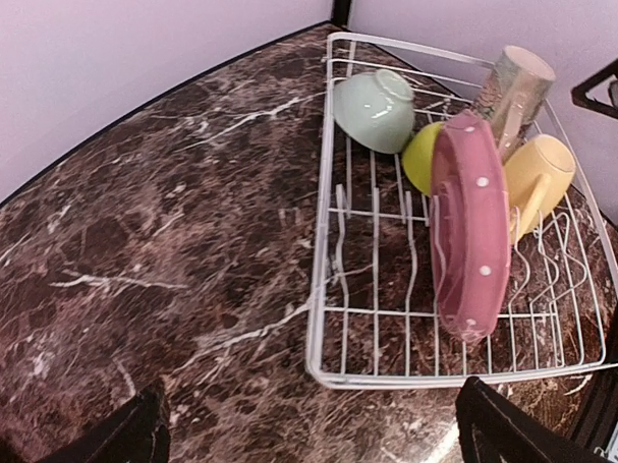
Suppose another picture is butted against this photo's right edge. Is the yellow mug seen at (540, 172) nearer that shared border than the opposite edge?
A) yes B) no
A) yes
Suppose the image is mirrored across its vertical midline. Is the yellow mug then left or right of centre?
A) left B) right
A) left
